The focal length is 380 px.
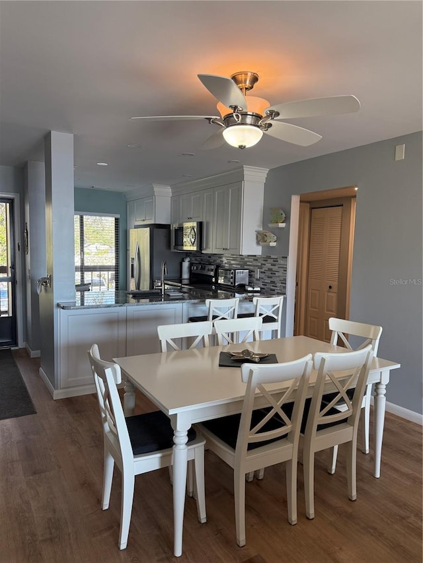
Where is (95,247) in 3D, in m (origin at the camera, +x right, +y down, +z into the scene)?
(-2.20, -0.64, 7.24)

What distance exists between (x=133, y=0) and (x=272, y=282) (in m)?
3.74

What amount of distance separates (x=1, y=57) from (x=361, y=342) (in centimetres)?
363

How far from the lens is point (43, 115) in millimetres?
3000

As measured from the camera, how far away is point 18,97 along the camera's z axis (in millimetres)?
2658

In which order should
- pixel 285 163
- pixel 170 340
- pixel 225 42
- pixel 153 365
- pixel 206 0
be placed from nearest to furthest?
pixel 206 0 < pixel 225 42 < pixel 153 365 < pixel 170 340 < pixel 285 163

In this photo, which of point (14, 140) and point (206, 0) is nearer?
point (206, 0)

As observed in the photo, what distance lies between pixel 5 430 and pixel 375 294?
134 inches

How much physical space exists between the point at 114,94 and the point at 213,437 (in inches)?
88.2

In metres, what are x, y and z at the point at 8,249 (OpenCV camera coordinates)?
(-2.80, -0.44, 5.27)

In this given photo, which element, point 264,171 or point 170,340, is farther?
point 264,171

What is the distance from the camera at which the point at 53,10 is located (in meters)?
1.68

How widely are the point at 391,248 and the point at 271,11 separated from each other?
2444mm

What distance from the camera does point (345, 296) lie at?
5.13m

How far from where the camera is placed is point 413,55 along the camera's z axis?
2.00 metres

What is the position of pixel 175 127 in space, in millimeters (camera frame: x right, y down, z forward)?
(-298, -1276, 3168)

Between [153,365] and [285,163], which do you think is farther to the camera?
[285,163]

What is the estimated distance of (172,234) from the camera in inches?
255

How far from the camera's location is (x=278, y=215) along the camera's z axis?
4.67 m

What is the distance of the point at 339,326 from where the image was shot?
2988 mm

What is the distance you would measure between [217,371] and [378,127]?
2.39 metres

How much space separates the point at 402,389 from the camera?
3387 mm

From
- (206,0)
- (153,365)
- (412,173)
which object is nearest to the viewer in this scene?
(206,0)
